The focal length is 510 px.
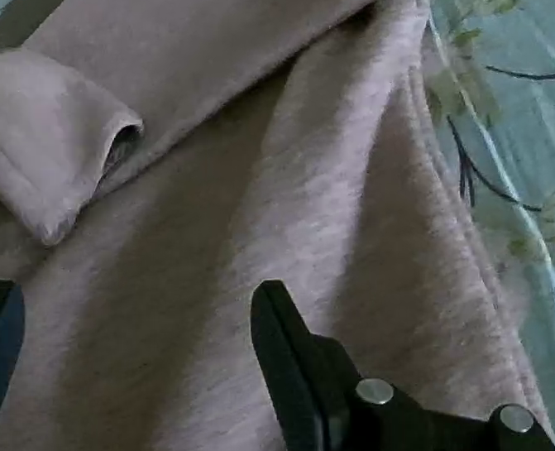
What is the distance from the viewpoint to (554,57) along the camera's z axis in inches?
5.88

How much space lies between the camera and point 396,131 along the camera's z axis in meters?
0.161

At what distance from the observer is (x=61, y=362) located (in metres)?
0.202

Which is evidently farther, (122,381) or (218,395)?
(122,381)

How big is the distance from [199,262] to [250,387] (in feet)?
0.196

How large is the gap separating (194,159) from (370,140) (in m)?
0.087

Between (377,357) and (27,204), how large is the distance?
16.1 cm

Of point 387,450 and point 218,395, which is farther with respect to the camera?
point 218,395

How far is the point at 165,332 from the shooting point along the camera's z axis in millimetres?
190

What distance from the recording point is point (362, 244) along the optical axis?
0.510 ft

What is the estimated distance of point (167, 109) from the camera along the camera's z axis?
23.0 cm

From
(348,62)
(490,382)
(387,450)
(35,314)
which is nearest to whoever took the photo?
(387,450)

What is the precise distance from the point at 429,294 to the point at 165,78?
0.562 feet

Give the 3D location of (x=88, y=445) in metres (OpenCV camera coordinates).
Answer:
(-0.070, 0.092, 0.182)

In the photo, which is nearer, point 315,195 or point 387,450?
point 387,450

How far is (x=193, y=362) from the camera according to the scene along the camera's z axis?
0.517ft

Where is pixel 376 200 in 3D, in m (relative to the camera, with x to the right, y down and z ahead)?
(0.032, -0.007, 0.158)

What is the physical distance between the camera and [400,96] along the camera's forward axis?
0.165m

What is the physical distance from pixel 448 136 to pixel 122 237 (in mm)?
144

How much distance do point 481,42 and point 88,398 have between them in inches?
8.04

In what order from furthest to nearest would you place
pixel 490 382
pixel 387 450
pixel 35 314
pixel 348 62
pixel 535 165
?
pixel 35 314, pixel 348 62, pixel 535 165, pixel 490 382, pixel 387 450

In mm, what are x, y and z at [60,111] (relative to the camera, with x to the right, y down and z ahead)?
(-104, -55, 224)

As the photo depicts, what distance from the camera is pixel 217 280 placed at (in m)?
0.161
